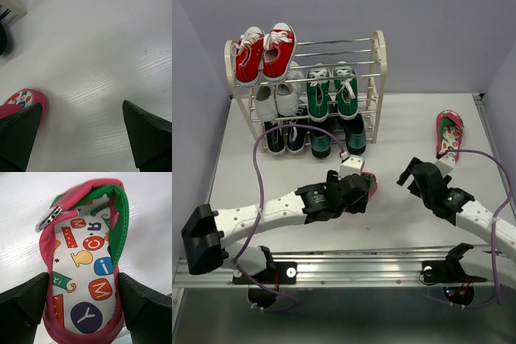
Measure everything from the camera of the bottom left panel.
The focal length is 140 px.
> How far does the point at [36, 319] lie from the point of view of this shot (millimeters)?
112 mm
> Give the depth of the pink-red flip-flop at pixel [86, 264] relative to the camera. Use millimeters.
137 mm
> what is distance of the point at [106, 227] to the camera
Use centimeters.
15.3 cm
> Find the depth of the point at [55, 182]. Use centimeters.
26.9 cm
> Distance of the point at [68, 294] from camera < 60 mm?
no
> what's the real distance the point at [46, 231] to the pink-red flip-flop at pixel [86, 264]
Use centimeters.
4.9 cm
